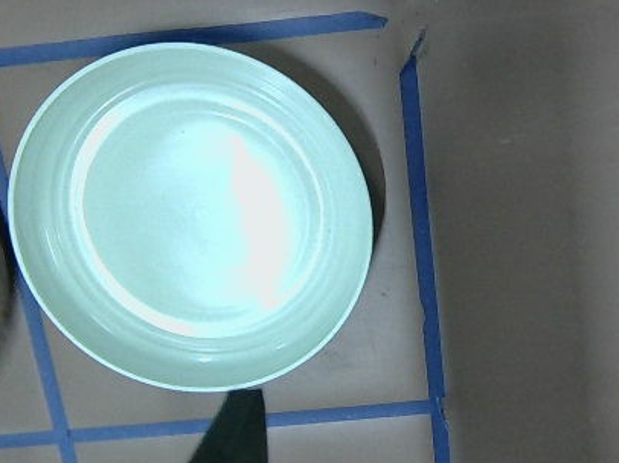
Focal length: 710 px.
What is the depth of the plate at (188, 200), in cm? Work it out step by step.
Physical span ≈ 19.7 cm
Opposite edges: (24, 134), (355, 299)
Span in the image = √((355 - 24)² + (299 - 134)²) = 370 px
Distance = focal length · physical span / span in the image = 710 · 19.7 / 370 = 37.8 cm
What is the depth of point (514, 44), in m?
0.385
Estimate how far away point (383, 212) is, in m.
0.412
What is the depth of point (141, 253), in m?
0.409
